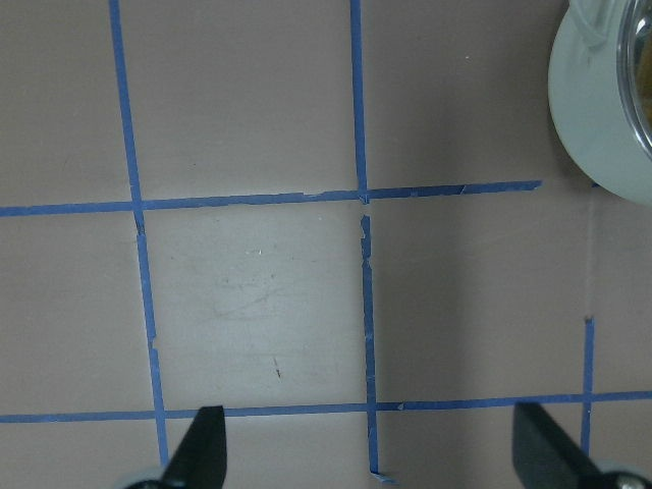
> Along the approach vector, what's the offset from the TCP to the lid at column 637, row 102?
Approximately 203 mm.
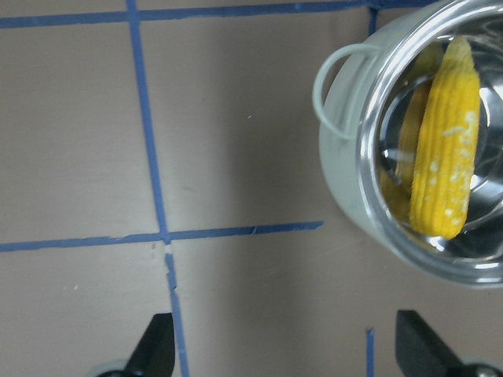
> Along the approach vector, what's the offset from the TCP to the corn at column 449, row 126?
Approximately 168 mm.
